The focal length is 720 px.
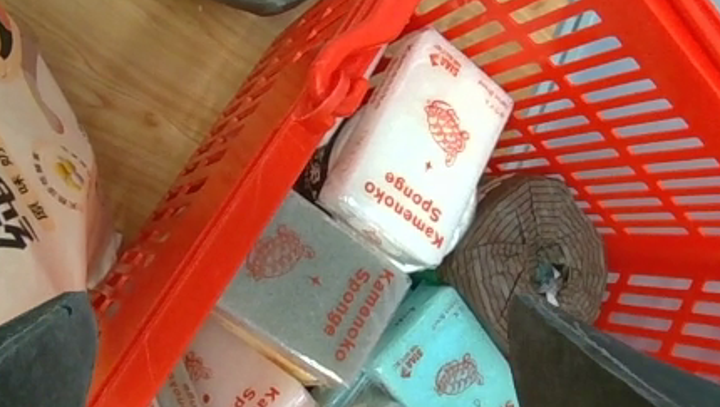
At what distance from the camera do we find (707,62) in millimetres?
346

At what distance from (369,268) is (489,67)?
13.3cm

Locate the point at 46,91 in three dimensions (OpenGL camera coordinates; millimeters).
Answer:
(-149, 53, -331)

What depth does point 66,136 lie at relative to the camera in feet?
1.073

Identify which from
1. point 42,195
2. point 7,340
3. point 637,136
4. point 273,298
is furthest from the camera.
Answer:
point 637,136

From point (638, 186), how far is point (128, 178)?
0.310 metres

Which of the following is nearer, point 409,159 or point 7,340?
point 7,340

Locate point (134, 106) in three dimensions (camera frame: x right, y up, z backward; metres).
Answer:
(-0.141, 0.060, -0.440)

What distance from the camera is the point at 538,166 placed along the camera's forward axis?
0.471m

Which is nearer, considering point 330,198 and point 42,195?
point 42,195

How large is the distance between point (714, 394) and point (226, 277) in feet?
0.525

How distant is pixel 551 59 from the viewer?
0.389 metres

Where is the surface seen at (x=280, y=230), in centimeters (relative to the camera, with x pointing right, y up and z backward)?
(-4.1, -1.4, -36.2)

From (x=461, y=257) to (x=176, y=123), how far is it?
0.646ft

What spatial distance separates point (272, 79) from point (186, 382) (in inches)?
6.57

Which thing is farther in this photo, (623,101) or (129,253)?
(129,253)

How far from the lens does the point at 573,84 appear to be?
0.396m

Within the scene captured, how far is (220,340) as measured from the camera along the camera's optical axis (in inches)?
15.65

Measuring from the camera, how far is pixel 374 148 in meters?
0.371

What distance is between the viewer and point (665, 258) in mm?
478

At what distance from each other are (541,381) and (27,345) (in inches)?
3.41

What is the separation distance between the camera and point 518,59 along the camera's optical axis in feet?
1.299

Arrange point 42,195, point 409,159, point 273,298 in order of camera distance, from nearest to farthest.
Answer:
point 42,195 → point 273,298 → point 409,159
